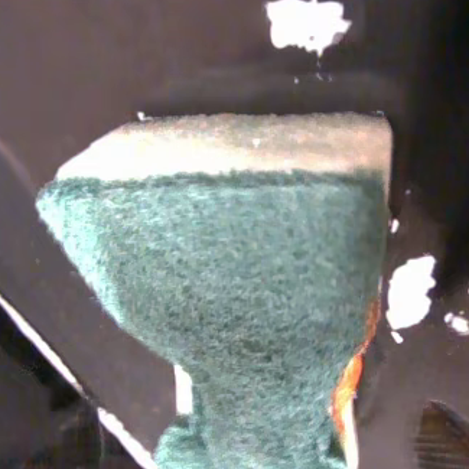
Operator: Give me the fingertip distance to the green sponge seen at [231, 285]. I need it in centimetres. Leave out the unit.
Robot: 3.9
